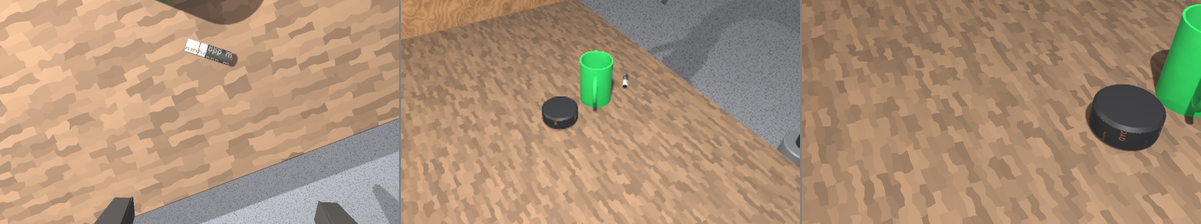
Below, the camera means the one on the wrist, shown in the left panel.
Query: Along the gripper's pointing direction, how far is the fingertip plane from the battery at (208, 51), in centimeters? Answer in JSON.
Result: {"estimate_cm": 23.4}
